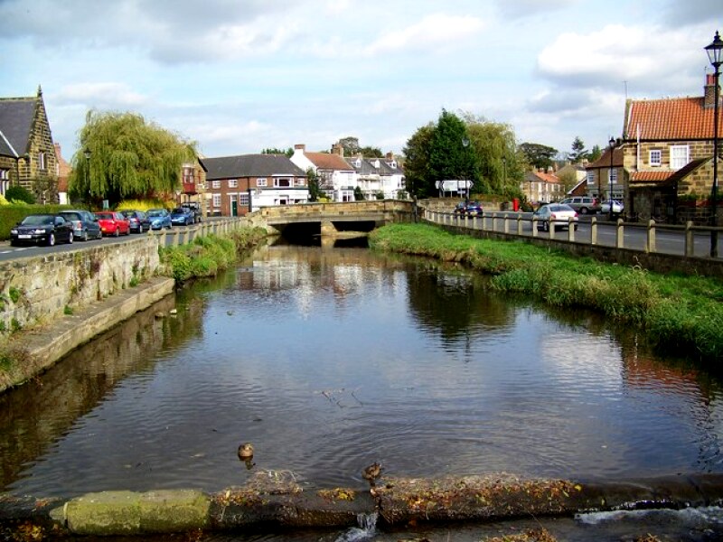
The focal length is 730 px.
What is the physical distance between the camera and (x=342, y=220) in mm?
69312

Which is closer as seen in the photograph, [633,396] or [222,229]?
[633,396]

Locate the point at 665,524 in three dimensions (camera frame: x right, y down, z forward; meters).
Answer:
(3.08, 2.57, 7.44)

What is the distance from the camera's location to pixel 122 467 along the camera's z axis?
9.28 m

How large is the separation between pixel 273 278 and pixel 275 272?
2.99m

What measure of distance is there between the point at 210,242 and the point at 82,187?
1130 inches

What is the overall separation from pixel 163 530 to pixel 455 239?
114ft

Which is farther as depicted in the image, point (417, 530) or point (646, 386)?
point (646, 386)

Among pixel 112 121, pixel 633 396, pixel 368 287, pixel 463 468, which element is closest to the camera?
pixel 463 468

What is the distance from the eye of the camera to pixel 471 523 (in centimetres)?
753

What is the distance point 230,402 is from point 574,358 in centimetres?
724

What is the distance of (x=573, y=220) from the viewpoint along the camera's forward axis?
28.5m

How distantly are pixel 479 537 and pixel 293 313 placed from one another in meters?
15.5

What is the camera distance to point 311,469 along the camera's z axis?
916cm

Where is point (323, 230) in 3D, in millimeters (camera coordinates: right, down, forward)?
(-3671, -3936, 71875)

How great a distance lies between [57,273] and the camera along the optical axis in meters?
16.2

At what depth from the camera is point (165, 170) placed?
206 feet

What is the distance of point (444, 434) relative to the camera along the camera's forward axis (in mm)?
10422

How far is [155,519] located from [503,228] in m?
33.5

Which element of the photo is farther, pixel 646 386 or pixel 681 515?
pixel 646 386

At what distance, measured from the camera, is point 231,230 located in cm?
5128

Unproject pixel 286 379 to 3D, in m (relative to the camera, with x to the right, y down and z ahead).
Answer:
(-1.42, 2.05, 13.81)

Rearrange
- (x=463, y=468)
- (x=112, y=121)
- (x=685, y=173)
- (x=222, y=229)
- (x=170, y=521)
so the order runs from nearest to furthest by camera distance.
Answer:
(x=170, y=521)
(x=463, y=468)
(x=685, y=173)
(x=222, y=229)
(x=112, y=121)
